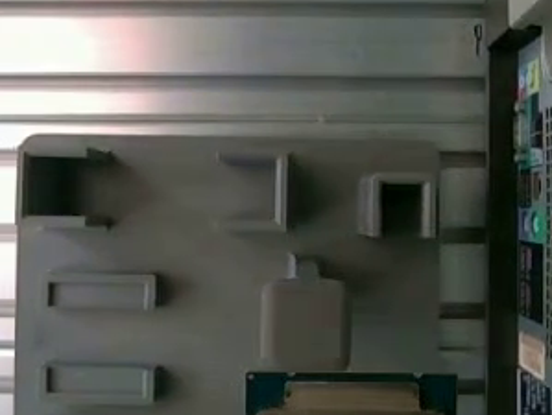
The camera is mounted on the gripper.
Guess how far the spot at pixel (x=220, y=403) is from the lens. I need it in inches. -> 15.0 inches
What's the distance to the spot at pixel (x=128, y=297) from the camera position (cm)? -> 37.3 centimetres
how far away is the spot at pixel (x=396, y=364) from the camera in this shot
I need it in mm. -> 378 millimetres
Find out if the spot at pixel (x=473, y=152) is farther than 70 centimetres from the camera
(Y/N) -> N
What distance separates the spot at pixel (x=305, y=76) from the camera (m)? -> 0.386 metres
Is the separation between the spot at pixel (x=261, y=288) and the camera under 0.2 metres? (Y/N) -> N
